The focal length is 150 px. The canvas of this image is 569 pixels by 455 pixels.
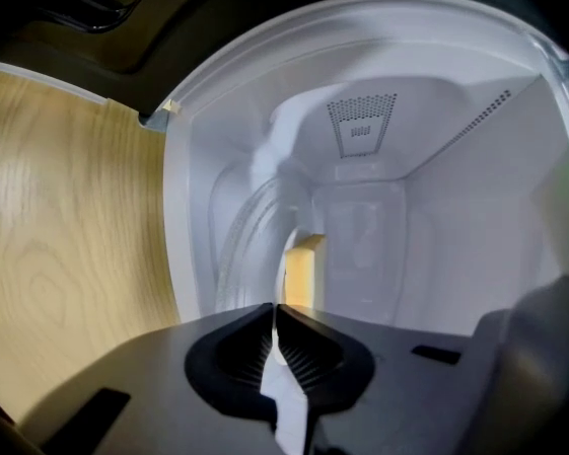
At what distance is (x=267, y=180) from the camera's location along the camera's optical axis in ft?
0.458

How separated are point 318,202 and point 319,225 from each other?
4.7 centimetres

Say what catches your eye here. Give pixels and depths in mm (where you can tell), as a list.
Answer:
- yellow food (301, 273): 122 mm
- plate (279, 356)

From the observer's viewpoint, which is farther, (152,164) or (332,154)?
(332,154)

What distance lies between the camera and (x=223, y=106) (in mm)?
63

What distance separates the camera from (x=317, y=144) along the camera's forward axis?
16.4cm

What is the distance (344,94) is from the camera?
8.8 centimetres

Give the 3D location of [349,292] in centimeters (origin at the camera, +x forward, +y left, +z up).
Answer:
(29.6, -13.7, -13.6)

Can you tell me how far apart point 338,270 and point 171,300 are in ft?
0.956

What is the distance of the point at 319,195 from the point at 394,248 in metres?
0.171

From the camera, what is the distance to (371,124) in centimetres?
12.3

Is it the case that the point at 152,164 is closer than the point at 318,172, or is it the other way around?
the point at 152,164

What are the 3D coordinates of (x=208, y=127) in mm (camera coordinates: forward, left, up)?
(73, 43, 58)

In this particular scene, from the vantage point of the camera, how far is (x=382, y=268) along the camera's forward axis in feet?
0.852

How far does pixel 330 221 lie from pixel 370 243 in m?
0.088

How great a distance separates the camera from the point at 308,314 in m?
0.087

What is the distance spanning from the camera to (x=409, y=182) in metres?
0.210

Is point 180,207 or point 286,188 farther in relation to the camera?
point 286,188
